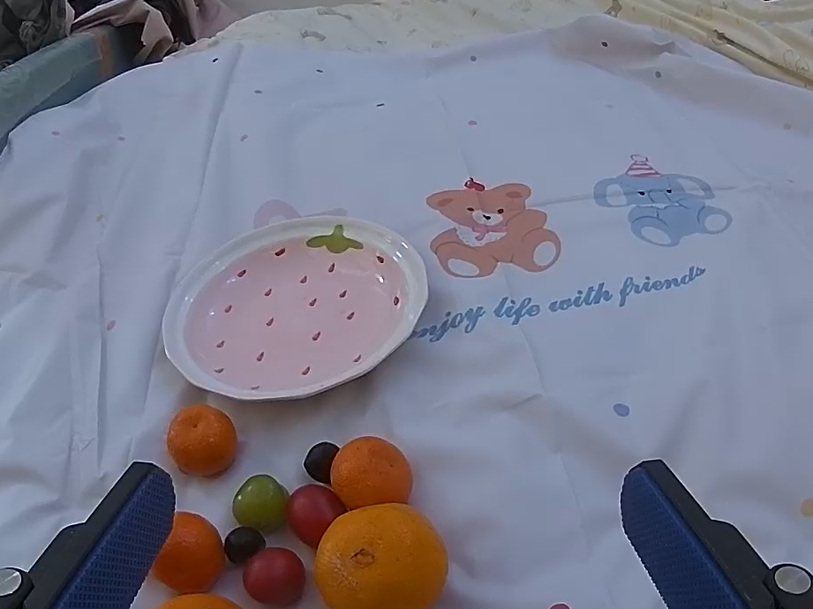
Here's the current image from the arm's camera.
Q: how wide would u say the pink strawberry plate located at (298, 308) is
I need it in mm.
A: Looks like 201 mm.
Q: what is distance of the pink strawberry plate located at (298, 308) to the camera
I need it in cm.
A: About 42.3 cm.
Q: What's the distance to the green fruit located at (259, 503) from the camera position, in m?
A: The camera is 0.276 m from the green fruit located at (259, 503).
